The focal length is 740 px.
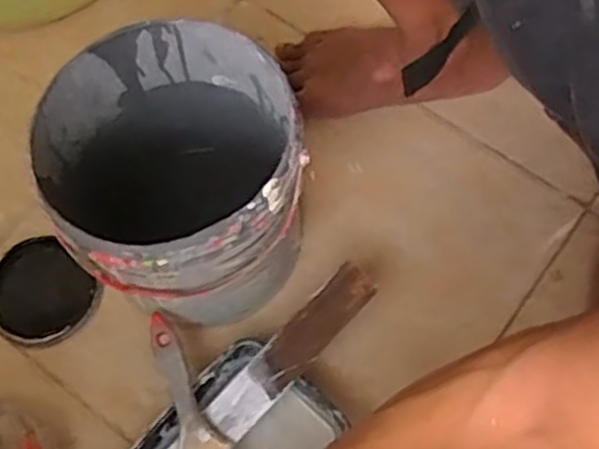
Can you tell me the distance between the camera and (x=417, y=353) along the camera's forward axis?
614 mm

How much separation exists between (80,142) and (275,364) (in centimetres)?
22.6

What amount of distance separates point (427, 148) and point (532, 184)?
0.101 m

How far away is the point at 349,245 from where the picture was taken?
25.80 inches

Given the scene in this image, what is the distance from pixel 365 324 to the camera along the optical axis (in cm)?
62.5

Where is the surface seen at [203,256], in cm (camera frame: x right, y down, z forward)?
(-6.1, 2.0, 47.2)

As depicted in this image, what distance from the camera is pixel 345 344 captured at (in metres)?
0.620

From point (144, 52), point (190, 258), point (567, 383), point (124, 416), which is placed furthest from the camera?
point (124, 416)

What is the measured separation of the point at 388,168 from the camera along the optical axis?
26.76 inches

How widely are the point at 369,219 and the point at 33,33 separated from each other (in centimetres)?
37.9

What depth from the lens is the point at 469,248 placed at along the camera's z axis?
0.649 metres

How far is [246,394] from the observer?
1.875 feet

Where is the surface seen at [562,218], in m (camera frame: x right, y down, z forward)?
(0.233, -0.005, 0.656)

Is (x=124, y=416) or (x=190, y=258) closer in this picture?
(x=190, y=258)

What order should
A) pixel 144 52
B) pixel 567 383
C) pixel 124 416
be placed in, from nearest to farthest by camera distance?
pixel 567 383
pixel 144 52
pixel 124 416

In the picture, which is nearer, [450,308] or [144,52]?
[144,52]

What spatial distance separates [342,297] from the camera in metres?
0.571

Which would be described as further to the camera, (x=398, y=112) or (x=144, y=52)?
(x=398, y=112)

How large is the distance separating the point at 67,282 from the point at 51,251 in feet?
0.107

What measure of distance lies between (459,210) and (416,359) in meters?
0.141

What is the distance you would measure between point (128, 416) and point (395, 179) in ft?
1.017

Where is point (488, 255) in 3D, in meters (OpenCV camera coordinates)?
(0.165, 0.027, 0.646)

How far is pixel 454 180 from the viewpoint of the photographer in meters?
0.672
